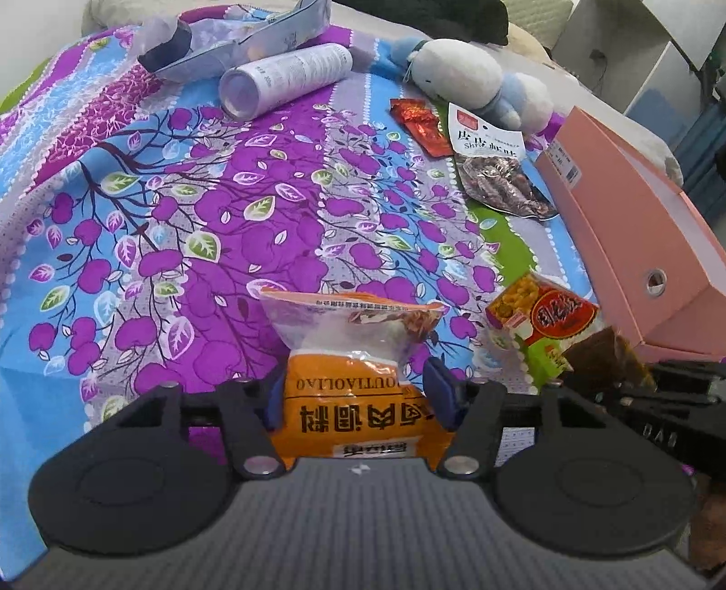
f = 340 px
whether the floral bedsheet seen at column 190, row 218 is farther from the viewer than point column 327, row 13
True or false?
false

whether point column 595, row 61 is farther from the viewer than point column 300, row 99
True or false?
true

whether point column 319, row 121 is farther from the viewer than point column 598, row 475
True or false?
true

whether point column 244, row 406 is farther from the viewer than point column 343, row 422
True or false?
false

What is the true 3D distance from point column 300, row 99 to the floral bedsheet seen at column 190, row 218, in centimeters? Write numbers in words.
twenty-three centimetres

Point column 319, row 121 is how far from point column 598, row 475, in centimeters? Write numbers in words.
thirty-five centimetres

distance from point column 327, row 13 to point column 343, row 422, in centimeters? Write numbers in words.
forty-seven centimetres

